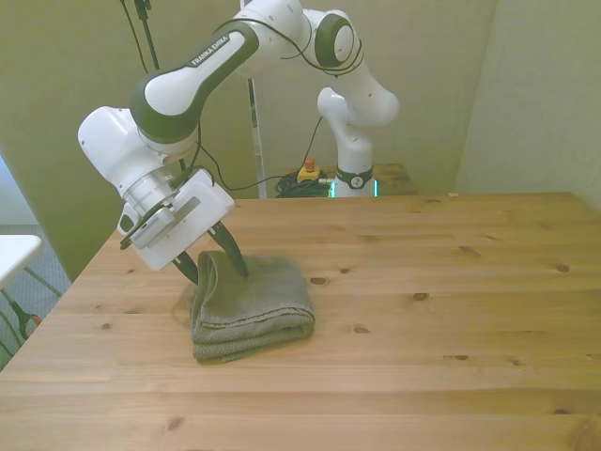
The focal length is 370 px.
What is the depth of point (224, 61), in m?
0.58
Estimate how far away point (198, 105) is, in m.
0.54
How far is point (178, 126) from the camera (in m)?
0.53
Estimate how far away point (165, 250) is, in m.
0.62
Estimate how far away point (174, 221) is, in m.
0.60
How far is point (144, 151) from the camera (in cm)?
58.8
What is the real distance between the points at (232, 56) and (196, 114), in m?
0.12
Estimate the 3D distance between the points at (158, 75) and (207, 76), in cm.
7.0
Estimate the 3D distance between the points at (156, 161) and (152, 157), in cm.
0.8
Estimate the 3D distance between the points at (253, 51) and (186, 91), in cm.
16.4
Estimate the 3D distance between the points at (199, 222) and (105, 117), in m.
0.21
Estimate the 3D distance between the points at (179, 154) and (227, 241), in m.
0.17
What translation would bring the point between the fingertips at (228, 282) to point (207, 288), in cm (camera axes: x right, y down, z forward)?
-3.9, 1.2, 0.6
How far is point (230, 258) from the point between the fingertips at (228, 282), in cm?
5.3
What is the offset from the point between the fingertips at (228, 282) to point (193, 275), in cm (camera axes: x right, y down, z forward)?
-6.0, -1.1, 0.0
